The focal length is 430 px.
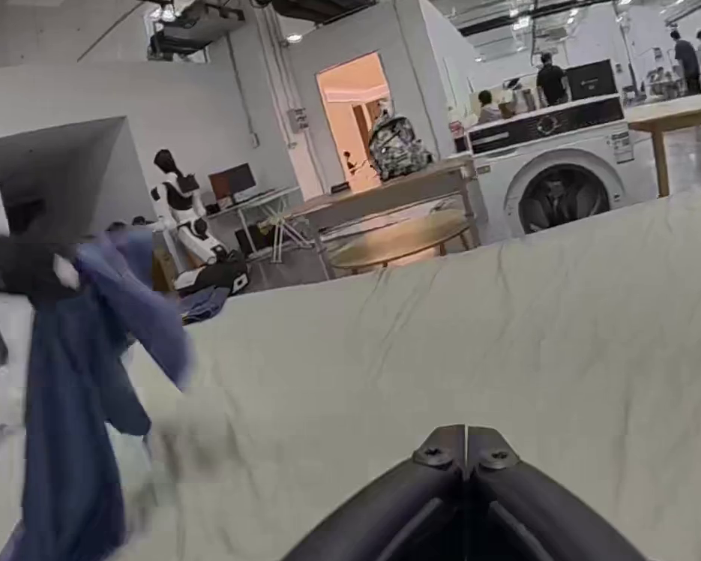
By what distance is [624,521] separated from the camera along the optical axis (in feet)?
0.843

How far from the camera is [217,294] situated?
141.0 cm

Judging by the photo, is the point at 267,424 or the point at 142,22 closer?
the point at 267,424

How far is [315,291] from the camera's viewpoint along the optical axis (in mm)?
1193

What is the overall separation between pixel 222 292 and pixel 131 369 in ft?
1.478

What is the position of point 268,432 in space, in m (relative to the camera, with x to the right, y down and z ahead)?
(-0.126, 0.217, 0.598)

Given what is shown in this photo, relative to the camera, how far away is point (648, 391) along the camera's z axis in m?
0.365

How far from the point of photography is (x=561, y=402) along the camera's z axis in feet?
1.375

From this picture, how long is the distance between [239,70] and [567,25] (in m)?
6.053

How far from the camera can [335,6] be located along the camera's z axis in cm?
556.7

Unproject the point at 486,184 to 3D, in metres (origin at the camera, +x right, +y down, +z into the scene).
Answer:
(0.495, -0.353, 1.482)

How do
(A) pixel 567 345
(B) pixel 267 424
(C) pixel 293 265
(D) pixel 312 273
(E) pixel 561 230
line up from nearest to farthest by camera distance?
1. (A) pixel 567 345
2. (B) pixel 267 424
3. (E) pixel 561 230
4. (D) pixel 312 273
5. (C) pixel 293 265

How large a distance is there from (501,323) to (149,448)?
62.3 cm

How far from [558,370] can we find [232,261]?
13.118 ft

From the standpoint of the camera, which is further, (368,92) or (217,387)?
(368,92)

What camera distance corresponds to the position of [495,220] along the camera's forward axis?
1.529 meters

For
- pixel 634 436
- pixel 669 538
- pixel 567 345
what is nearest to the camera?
pixel 669 538

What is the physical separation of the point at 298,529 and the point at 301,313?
2.185ft

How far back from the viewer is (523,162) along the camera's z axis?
1.393 m

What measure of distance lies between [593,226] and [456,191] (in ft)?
2.899

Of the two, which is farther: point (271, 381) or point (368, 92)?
point (368, 92)

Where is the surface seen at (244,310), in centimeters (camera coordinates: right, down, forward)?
(-30.9, 8.7, 123.3)

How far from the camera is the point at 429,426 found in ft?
1.583
